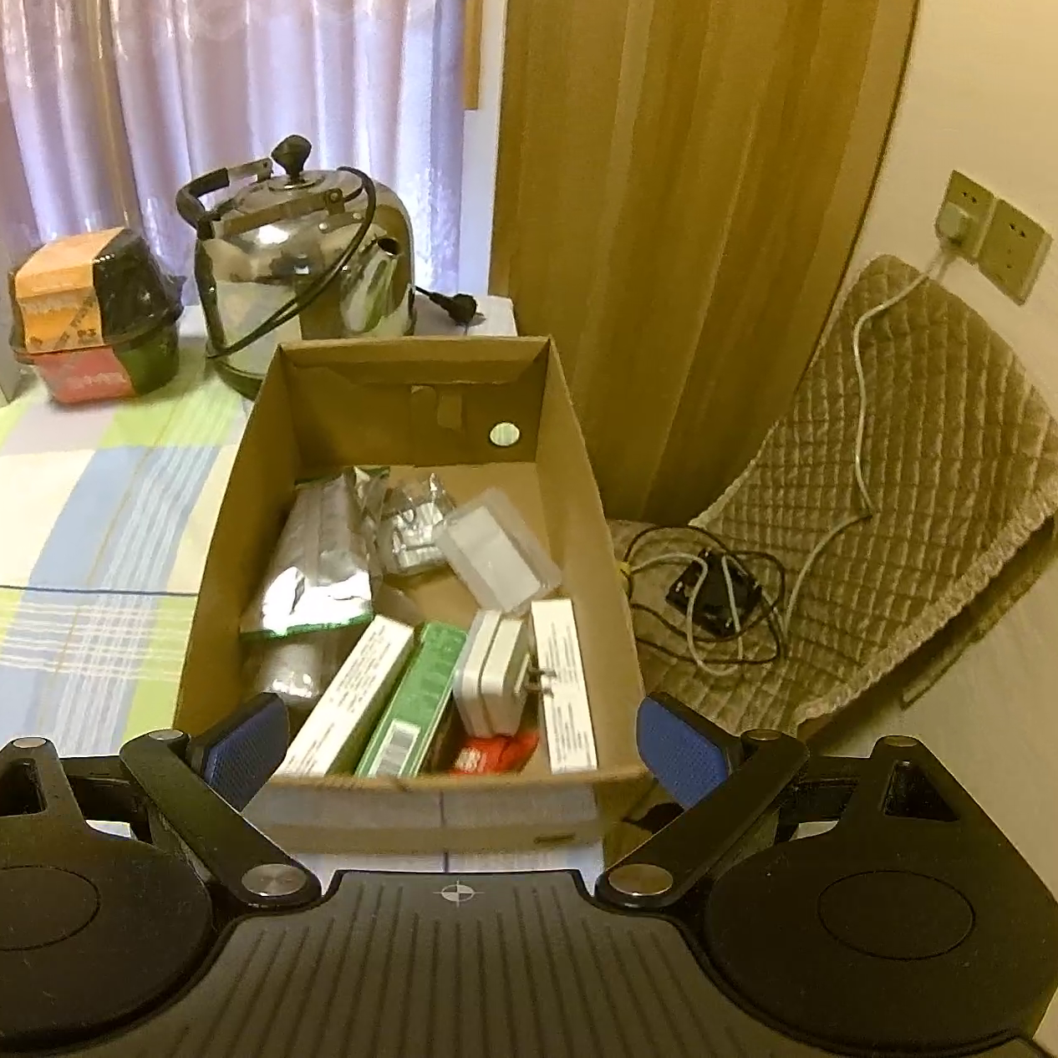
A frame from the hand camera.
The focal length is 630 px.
Right or left: which way would the open cardboard box at [225, 557] need to move to be horizontally centred in the frame?
right
When the green carton at [421, 699] is moved to the open cardboard box at [225, 557], does it go right or left in the photo?
left
The silver foil pouch stays where it is. Does the red packet need to move up or down in the image to get there?
up
The green carton at [421, 699] needs to end up where the red packet at [492, 754] is; how far left/right, up/down and forward/back should it go by the camera's axes? (in cm)
right 4.1; down 3.9; forward 2.1
Horizontal position check: is the white plug adapter right or left of the open cardboard box at [225, 557] in the image?
right
